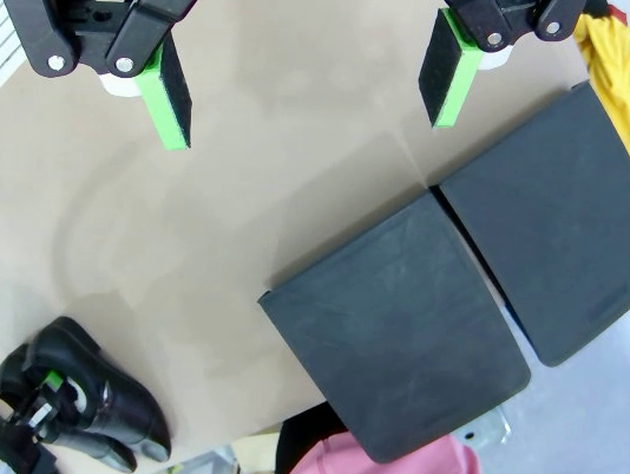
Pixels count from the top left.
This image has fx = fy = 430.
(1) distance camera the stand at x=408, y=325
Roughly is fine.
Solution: about 0.44 metres
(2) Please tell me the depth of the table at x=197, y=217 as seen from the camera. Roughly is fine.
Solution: about 0.48 metres
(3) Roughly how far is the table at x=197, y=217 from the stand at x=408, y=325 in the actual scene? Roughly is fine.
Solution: about 0.26 metres
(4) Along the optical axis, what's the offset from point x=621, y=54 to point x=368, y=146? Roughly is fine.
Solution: about -0.28 metres
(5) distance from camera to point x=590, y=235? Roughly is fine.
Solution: about 0.40 metres
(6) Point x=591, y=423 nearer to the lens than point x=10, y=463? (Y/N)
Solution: N
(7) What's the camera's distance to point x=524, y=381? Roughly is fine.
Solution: about 0.43 metres
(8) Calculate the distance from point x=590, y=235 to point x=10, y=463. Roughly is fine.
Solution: about 0.67 metres
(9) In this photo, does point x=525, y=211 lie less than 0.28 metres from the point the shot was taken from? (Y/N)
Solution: N
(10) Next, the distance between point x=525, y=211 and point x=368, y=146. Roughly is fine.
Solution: about 0.18 metres
